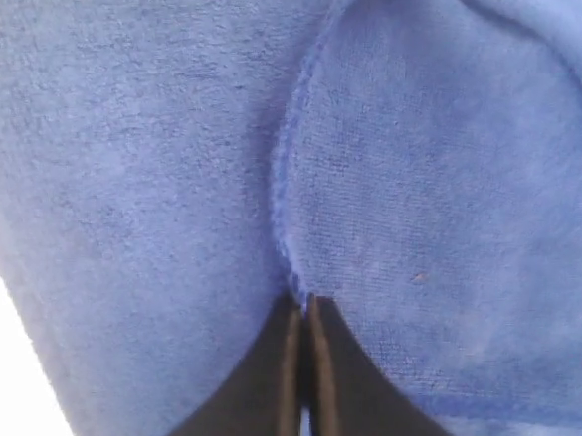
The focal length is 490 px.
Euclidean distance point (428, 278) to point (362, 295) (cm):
2.0
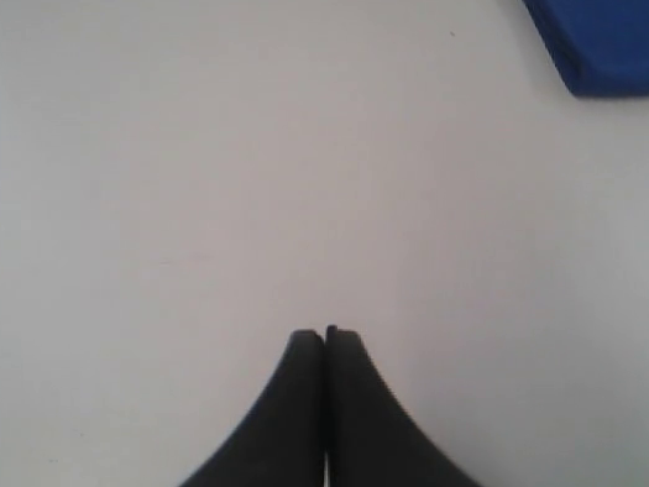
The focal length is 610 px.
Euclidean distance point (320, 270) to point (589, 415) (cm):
11.7
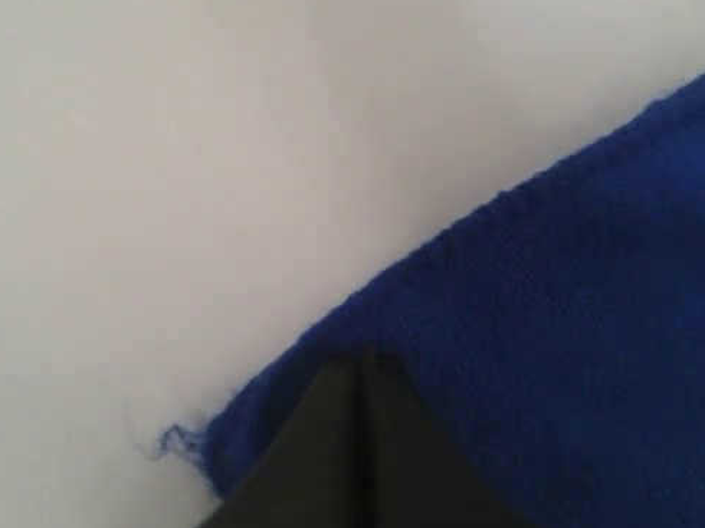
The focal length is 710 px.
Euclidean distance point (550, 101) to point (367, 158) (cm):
4.2
